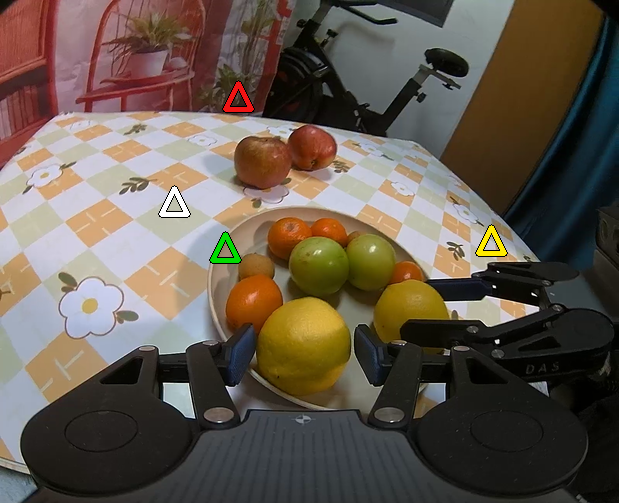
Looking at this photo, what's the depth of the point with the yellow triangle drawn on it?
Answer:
The depth is 42.5 cm.
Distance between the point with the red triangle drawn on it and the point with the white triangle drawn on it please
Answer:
About 108.9 cm.
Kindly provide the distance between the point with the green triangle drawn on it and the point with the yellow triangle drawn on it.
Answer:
It's about 43.8 cm.
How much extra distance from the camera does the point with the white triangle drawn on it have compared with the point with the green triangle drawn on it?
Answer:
That's about 5.8 cm.
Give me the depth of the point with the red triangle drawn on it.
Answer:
Roughly 112.1 cm from the viewpoint.
